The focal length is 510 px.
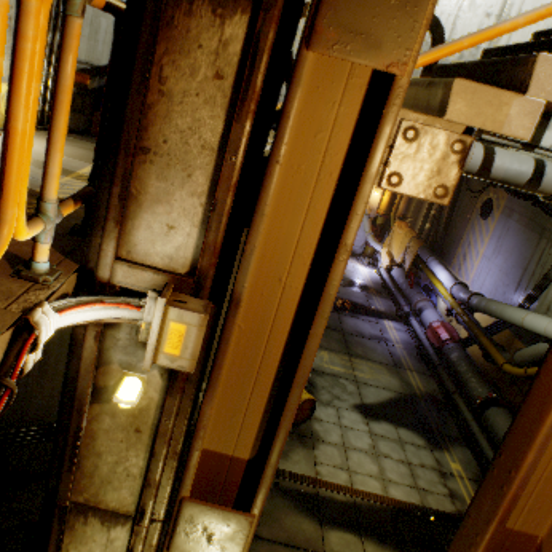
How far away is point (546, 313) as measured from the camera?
14.8 metres

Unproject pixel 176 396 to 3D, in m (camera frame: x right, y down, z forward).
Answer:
(-0.56, 0.65, 2.80)

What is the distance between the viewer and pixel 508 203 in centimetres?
1827

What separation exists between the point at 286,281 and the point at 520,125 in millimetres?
1708

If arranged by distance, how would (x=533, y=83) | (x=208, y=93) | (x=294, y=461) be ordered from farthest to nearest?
(x=294, y=461), (x=533, y=83), (x=208, y=93)

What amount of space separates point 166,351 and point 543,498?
2.39 metres

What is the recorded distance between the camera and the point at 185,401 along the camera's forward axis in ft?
9.49

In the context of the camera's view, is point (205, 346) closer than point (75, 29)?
No

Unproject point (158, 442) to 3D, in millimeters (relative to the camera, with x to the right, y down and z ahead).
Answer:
(-675, 937, 2905)

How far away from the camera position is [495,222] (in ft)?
61.8

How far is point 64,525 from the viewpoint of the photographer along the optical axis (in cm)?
314

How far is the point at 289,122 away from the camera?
89.1 inches

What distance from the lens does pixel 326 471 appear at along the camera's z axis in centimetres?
1102

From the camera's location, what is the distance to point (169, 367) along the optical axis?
2.54m

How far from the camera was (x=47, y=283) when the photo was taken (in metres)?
2.36

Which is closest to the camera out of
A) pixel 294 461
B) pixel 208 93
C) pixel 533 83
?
pixel 208 93

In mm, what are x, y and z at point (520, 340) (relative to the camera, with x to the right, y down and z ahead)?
(7061, 1830, 15703)

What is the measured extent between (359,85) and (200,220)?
992 mm

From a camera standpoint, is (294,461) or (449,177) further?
(294,461)

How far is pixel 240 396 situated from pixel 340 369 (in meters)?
12.6

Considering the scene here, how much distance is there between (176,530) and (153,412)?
76 cm

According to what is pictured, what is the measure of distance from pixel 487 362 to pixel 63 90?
56.6 ft
